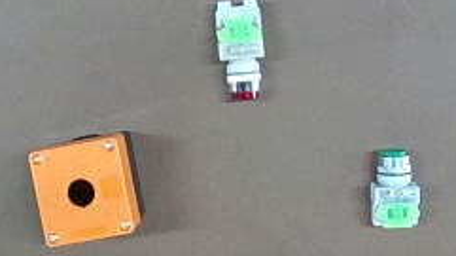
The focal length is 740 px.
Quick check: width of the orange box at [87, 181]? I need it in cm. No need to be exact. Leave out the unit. 8
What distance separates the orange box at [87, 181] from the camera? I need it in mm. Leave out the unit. 581
